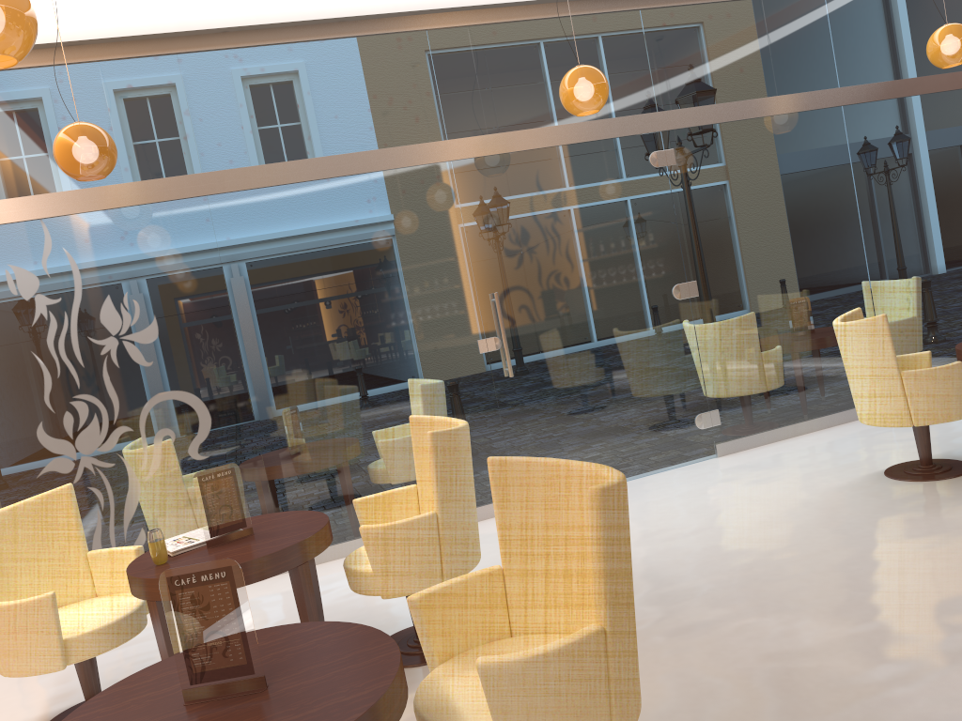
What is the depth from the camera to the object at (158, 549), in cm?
350.8
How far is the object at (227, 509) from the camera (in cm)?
367.3
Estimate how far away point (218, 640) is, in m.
2.018
